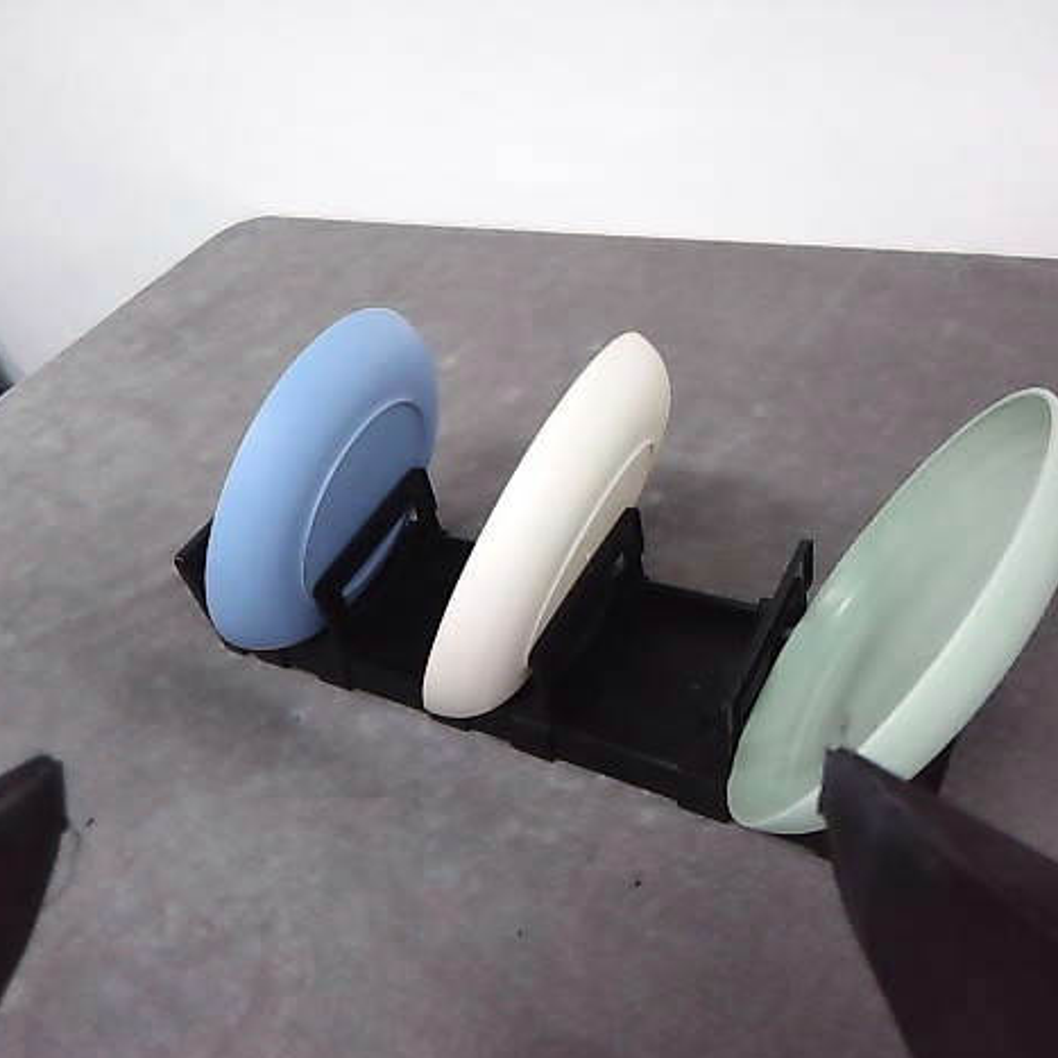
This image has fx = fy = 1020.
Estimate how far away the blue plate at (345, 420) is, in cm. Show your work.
True size ≈ 18.5 cm
Opposite edges: (218, 632), (412, 328)
Size in pixels = √((412 - 218)² + (632 - 328)²) = 361 px
Depth = focal length × true size / size in pixels = 1020 × 18.5 / 361 = 52.3 cm
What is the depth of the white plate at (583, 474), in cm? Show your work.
True size ≈ 17.7 cm
Opposite edges: (433, 713), (657, 354)
Size in pixels = √((657 - 433)² + (713 - 354)²) = 423 px
Depth = focal length × true size / size in pixels = 1020 × 17.7 / 423 = 42.7 cm
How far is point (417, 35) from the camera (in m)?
0.852
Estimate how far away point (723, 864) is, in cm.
44.7
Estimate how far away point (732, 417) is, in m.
0.661
